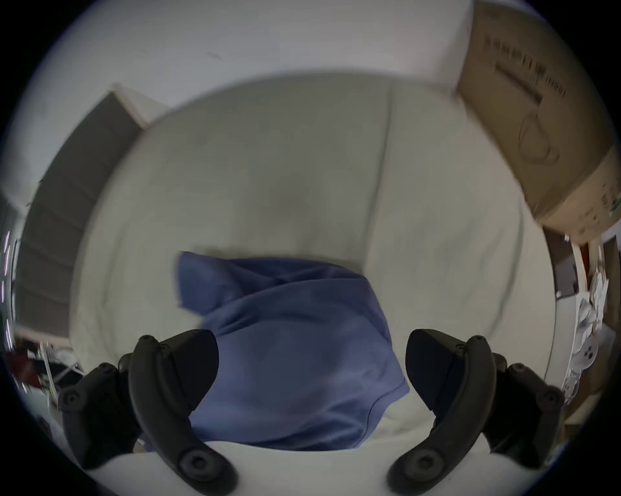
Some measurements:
Prompt: What depth would a depth sensor at the camera report for point (293, 361)? Use cm. Roughly is fine. Return JSON.
Response: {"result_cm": 16}

Prompt: Please tell me the depth of point (370, 260) as seen from the camera. Use cm. Roughly is fine. Return JSON.
Response: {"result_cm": 18}

Prompt: How far from the camera would you say point (436, 285) is? Use cm. Roughly is fine. Return JSON.
Response: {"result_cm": 16}

Prompt: What depth does the camera see point (372, 388) at? Use cm. Roughly is fine. Return JSON.
Response: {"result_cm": 14}

Prompt: Tell me the distance between the camera and point (353, 191). Use cm. Roughly is fine. Return JSON.
Response: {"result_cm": 21}

Prompt: Which of point (428, 280) or point (168, 198) is the shorter distance from the camera? Return JSON.
Response: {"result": "point (428, 280)"}

